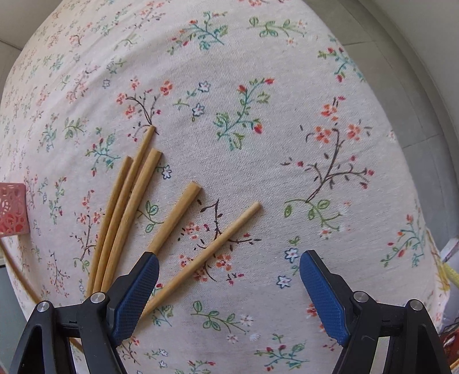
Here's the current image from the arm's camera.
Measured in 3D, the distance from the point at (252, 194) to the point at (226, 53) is 100 millimeters.
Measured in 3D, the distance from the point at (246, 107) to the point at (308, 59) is 56 millimeters.
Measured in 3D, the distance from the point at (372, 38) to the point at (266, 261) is 644 millimeters.
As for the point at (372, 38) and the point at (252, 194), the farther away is the point at (372, 38).
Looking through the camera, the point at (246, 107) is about 127 millimeters away.
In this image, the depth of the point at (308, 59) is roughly 115 millimeters.
